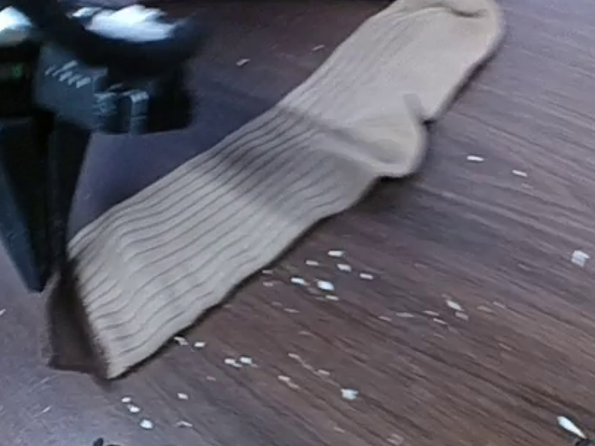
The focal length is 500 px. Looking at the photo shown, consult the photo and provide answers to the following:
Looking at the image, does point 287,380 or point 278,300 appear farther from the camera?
point 278,300

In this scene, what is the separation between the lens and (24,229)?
0.186m

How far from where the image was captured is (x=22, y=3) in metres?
0.168

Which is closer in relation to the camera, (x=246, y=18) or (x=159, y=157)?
(x=159, y=157)

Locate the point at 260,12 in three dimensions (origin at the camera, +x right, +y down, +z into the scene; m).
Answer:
(-0.029, -0.153, 0.342)

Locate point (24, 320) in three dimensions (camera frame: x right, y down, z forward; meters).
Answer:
(-0.132, 0.047, 0.213)

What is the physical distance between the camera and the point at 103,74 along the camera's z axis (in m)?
0.121

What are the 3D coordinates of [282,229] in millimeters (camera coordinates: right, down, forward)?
(-6, 3, 211)

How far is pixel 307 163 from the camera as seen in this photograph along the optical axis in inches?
9.10

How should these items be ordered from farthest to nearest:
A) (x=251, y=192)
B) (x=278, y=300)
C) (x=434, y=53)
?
(x=434, y=53) > (x=251, y=192) > (x=278, y=300)

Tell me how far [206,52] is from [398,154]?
0.170 meters

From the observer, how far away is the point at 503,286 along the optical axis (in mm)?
174

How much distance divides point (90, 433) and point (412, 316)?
0.132 meters

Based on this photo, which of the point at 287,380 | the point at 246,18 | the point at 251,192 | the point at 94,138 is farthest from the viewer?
the point at 246,18

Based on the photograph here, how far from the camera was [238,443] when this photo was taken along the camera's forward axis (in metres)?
0.160

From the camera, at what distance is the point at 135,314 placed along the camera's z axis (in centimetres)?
19.9

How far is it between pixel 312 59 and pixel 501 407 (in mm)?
221

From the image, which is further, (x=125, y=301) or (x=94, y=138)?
(x=94, y=138)

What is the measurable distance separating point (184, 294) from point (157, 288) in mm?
13

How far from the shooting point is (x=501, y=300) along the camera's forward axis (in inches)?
6.72

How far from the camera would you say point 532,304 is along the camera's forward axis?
16.6cm

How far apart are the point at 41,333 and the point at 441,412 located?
0.174 m

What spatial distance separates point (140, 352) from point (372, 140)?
0.461 ft
